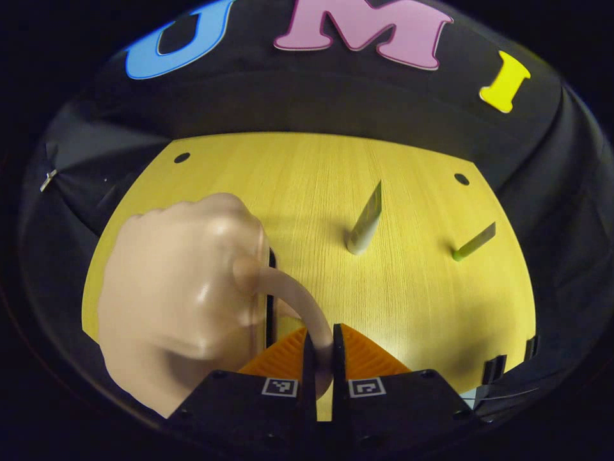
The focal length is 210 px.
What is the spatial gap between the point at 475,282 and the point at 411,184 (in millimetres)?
314

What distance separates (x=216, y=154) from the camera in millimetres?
497

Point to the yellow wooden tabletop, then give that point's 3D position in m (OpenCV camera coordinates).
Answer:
[416,307], at (0.185, 0.150, 0.293)

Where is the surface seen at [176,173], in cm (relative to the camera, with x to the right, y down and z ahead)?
(-36.3, -17.8, 46.1)

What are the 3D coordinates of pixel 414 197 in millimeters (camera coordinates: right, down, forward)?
(252, -90, 428)

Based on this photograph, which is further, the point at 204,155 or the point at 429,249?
the point at 204,155

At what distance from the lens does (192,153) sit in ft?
1.664

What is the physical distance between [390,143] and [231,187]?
49.4 cm

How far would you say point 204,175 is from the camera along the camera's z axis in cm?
44.9

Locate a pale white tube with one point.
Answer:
(365, 221)

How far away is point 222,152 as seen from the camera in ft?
1.649

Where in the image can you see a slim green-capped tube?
[473, 242]

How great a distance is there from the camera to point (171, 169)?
470 millimetres

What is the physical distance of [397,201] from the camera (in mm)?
412

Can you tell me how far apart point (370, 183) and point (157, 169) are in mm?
615

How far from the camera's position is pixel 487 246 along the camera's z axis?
0.386 meters

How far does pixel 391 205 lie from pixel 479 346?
412 millimetres

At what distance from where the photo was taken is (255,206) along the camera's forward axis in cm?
39.2
